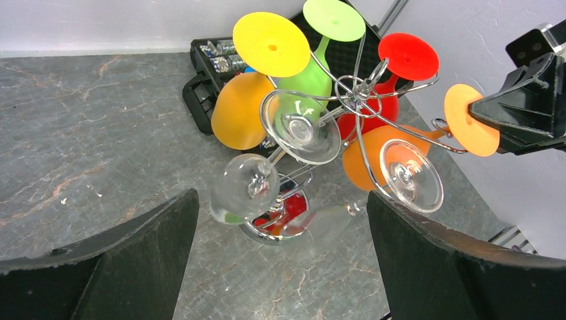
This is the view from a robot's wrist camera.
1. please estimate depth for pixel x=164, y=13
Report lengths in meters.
0.623 meters.
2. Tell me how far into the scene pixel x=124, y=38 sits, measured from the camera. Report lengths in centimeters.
62.6 centimeters.
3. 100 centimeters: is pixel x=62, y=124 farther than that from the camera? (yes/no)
No.
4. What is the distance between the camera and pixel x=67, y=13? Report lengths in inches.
21.3 inches.
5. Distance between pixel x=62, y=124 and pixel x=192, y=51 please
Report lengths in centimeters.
29.9 centimeters.
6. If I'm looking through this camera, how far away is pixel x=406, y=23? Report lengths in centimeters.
91.6 centimeters.
